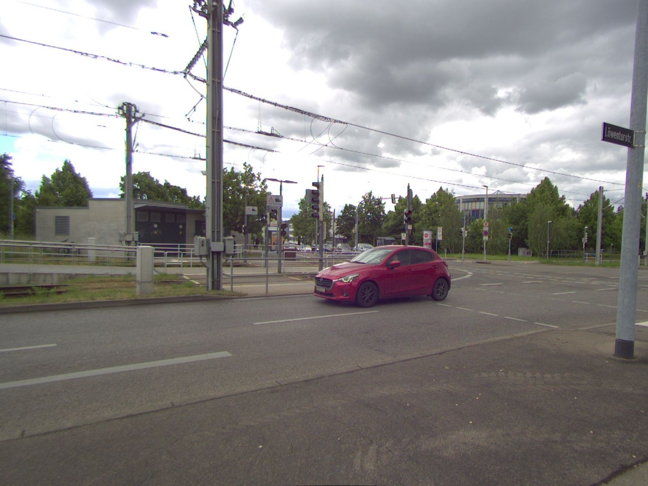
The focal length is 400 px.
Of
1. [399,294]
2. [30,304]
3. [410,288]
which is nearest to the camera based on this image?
[30,304]

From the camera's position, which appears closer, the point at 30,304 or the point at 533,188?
the point at 30,304

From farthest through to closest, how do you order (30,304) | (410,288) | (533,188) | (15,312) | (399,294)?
(533,188)
(399,294)
(410,288)
(30,304)
(15,312)

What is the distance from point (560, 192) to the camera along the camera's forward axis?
6409 cm

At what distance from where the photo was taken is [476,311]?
874cm

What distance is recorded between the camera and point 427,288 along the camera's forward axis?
10630 millimetres

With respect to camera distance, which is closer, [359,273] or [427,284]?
[359,273]

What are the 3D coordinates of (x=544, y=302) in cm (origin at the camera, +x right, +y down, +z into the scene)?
(577, 149, 1017)

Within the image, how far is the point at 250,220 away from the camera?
3431 cm

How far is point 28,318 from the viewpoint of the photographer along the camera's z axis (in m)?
7.33

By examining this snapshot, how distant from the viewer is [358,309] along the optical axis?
8.81m

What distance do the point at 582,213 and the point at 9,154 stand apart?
7504 cm

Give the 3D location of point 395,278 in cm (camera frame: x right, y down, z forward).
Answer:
(184, 87, 1012)

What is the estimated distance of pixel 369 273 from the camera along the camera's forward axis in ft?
32.4

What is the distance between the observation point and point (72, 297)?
29.3 feet

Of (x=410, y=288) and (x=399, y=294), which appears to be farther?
(x=399, y=294)

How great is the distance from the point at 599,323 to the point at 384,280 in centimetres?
455

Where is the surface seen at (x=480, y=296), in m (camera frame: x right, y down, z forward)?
(4.51, 1.47, 11.27)

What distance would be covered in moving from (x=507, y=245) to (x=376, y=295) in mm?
62336

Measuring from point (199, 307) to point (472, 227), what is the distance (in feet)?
218

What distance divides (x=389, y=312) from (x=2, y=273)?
13.0 m

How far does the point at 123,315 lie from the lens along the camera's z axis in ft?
25.5

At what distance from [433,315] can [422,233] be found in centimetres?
5879
